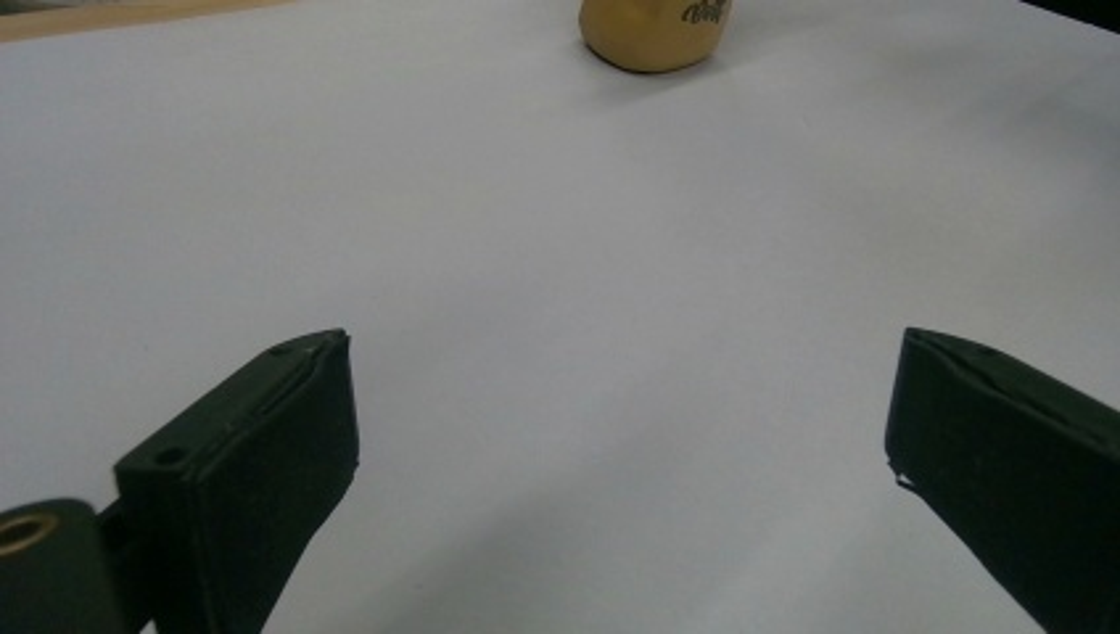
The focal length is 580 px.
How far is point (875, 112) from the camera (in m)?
0.315
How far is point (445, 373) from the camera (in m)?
0.171
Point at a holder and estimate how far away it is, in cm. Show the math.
Pixel: (653, 33)
Edge pixels: (582, 36), (719, 36)
Span in pixels = 719 - 582 = 137 px
Real span: about 7.7 cm
Distance = focal length * real span / span in pixels = 580 * 7.7 / 137 = 32.6 cm
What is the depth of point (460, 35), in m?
0.332
